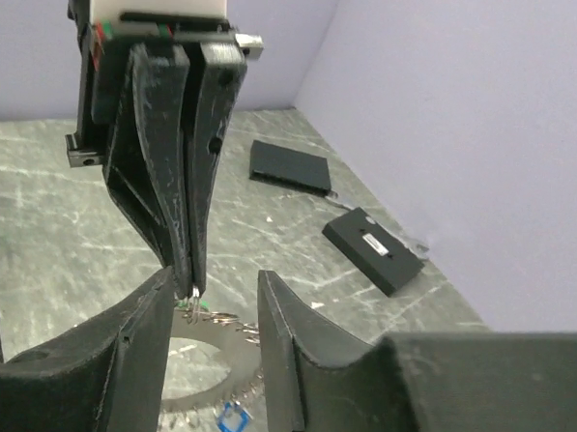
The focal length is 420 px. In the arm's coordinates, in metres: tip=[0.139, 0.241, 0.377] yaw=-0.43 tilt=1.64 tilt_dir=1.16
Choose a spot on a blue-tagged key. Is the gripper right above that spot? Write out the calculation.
Blue-tagged key: pixel (235, 418)
Where the gripper would land: below the picture
Gap right in the picture ≈ 0.101 m
Gap up in the picture ≈ 0.086 m
Picture right, in the arm's axes = (cos(yaw), sin(yaw)) = (cos(-0.43), sin(-0.43)) = (0.909, -0.417)
Picture up, in the arm's axes = (-sin(yaw), cos(yaw)) = (0.417, 0.909)
Move = gap right × picture right + gap up × picture up = 0.101 × (0.909, -0.417) + 0.086 × (0.417, 0.909) = (0.128, 0.036) m
New position = tip + move = (0.139, 0.241) + (0.128, 0.036) = (0.267, 0.277) m
Distance to move = √(0.128² + 0.036²) = 0.133 m
Lined up (within 0.02 m)? 0.133 ≥ 0.02, so no
